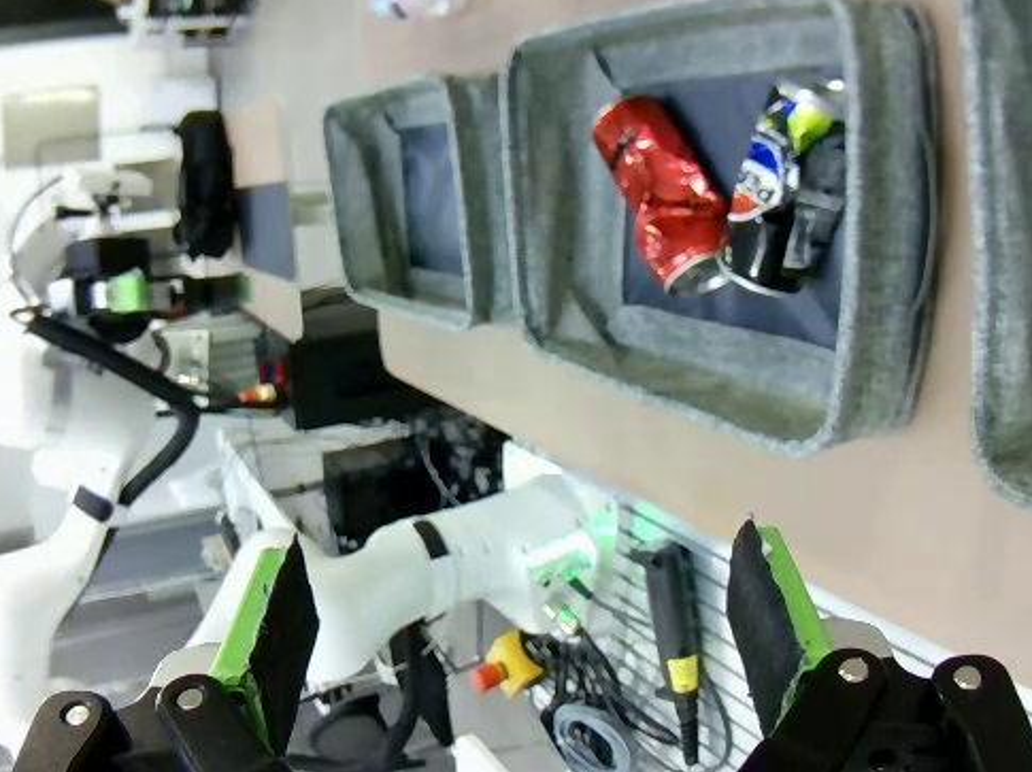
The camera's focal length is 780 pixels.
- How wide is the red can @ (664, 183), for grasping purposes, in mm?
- 52 mm
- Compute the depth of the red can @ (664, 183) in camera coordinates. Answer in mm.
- 458 mm
